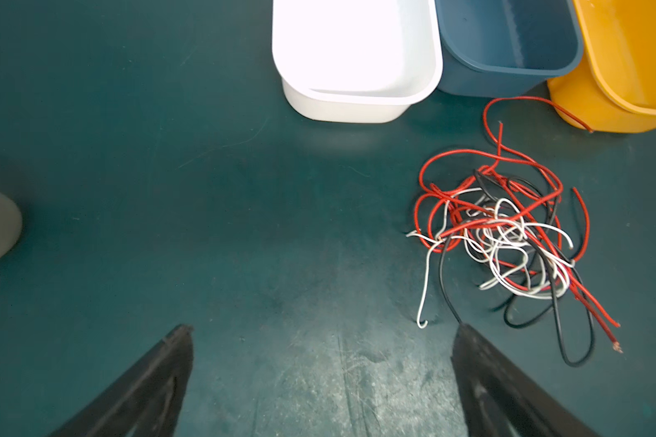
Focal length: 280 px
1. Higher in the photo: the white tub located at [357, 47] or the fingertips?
the white tub located at [357, 47]
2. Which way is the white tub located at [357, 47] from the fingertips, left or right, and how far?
49 millimeters to the right
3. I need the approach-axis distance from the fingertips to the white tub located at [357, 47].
312 millimeters
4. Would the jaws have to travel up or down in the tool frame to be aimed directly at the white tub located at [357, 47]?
up
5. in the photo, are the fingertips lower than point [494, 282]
yes
